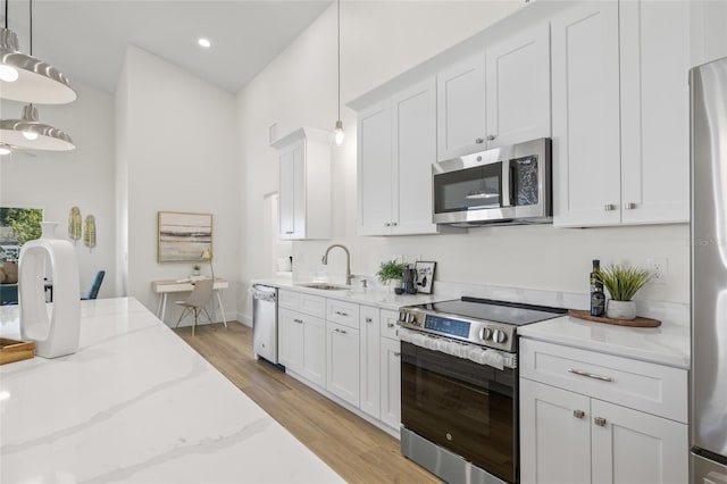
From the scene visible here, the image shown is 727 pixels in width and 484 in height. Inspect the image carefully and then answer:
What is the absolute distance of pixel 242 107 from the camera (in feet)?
22.7

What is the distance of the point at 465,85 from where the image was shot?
8.29 feet

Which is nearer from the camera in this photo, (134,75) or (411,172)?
(411,172)

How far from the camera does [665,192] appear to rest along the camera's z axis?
1.69m

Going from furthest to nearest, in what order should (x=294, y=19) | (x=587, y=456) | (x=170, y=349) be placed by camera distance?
(x=294, y=19)
(x=587, y=456)
(x=170, y=349)

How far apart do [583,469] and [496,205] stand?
4.45 ft

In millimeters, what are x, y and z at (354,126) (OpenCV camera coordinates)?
(-91, -1226, 4109)

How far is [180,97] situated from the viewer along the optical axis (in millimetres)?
6527

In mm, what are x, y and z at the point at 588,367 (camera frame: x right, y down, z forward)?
(939, 522, 1608)

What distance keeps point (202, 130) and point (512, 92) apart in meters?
5.95

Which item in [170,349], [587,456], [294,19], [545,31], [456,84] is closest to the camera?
[170,349]

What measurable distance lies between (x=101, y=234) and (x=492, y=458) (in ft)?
26.5

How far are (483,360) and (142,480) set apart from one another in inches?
64.7

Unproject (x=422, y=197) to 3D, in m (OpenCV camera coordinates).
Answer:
(0.43, -0.33, 2.86)

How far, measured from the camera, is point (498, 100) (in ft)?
7.63

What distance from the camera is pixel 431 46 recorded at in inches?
130

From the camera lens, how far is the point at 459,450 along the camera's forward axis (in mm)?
2072

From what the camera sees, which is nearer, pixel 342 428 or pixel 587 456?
pixel 587 456

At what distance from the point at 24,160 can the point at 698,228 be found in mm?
8904

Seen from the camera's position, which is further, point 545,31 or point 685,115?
point 545,31

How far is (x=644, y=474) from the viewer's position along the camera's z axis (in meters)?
1.46

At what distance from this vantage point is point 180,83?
6520 millimetres

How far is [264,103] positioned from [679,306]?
5.89 meters
